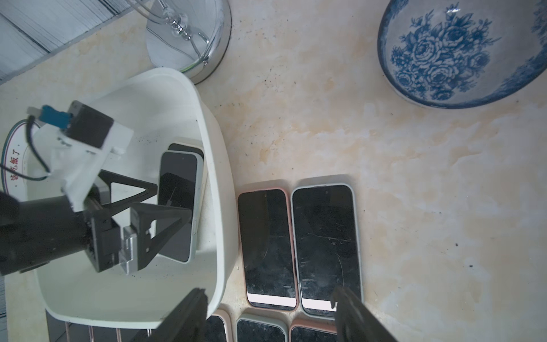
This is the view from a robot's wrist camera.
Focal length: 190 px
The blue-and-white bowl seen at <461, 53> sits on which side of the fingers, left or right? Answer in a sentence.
From the hand's current position, the blue-and-white bowl seen at <461, 53> is to the right.
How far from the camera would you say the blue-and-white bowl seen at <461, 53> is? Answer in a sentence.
From the viewpoint of this photo, the blue-and-white bowl seen at <461, 53> is 182 millimeters away.
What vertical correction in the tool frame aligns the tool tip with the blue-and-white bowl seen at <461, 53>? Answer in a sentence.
To line the gripper up with the blue-and-white bowl seen at <461, 53> in its own frame, it must move 107 millimeters up.
